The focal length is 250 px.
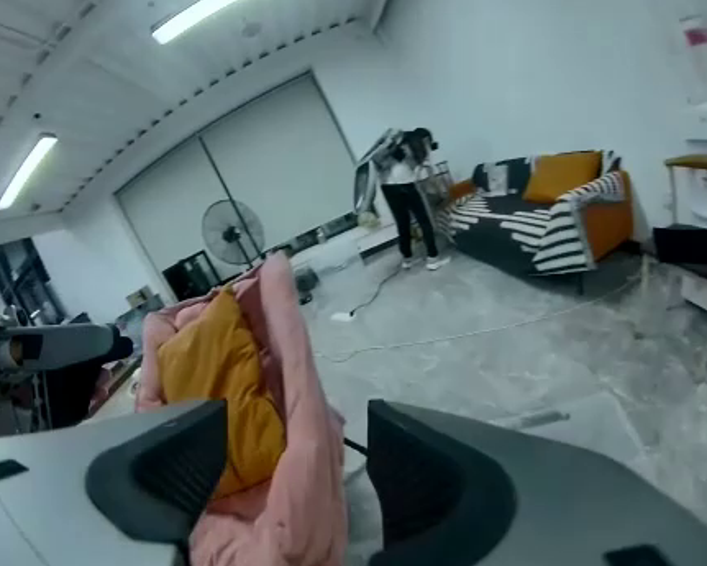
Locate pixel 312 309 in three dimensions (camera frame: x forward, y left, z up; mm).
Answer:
(2554, 420, -275)

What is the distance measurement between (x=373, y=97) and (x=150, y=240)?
3.73 m

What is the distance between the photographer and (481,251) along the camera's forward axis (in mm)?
1996

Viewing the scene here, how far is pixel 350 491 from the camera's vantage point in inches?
32.38

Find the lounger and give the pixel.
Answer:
[279, 479]

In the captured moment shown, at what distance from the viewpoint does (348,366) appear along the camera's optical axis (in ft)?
5.07

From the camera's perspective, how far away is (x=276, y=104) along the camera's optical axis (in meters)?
2.69

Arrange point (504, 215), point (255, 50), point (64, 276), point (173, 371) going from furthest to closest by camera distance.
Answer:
point (64, 276) → point (255, 50) → point (504, 215) → point (173, 371)

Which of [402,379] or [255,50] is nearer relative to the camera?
[402,379]

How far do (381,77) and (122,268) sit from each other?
15.206 feet

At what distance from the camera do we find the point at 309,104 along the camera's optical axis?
2780 mm

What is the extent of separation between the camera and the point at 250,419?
0.48m

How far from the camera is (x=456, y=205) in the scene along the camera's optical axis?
234.8 cm

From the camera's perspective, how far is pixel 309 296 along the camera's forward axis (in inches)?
112.42

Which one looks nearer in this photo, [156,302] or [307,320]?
[307,320]

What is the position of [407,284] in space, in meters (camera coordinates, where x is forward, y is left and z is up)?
(2.241, -0.480, -0.015)

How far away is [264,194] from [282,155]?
579 mm

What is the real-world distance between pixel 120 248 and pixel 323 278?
318.1cm
